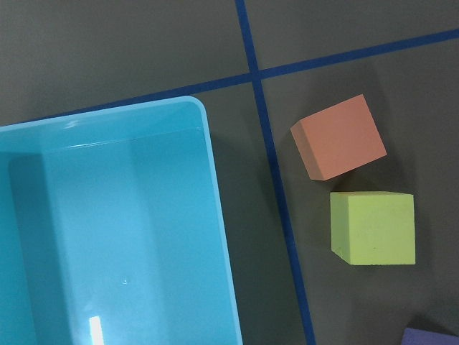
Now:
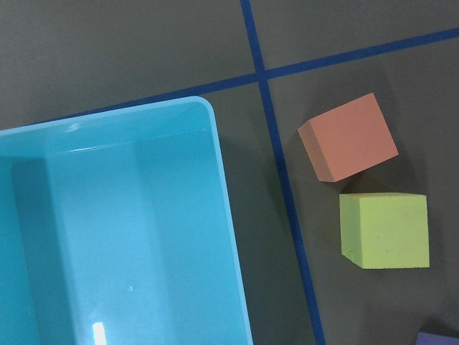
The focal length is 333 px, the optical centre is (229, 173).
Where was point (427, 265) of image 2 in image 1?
[413, 262]
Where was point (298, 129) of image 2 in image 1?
[291, 128]
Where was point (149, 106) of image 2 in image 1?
[143, 105]
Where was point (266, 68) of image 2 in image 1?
[260, 68]
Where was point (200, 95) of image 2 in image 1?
[193, 95]
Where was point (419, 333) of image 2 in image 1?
[406, 329]
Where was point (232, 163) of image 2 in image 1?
[226, 161]
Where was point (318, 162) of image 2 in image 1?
[308, 161]
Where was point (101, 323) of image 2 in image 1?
[97, 317]
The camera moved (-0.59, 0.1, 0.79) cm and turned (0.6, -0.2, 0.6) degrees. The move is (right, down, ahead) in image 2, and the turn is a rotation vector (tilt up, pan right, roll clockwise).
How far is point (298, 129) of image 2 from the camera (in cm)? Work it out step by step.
Match in image 1: (291, 128)
Lens distortion: small
With the camera's turn undone = (291, 128) rotated by (-0.6, 0.2, -0.6) degrees = (292, 131)
Shift in x = 292 - 298 = -6 px, too small to triangulate
Depth ≈ 34.8 cm
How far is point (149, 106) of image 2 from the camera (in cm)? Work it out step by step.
Match in image 1: (143, 105)
Lens distortion: small
With the camera's turn undone = (143, 105) rotated by (-0.6, 0.2, -0.6) degrees = (144, 110)
Shift in x = 144 - 149 = -5 px, too small to triangulate
Depth ≈ 25.2 cm
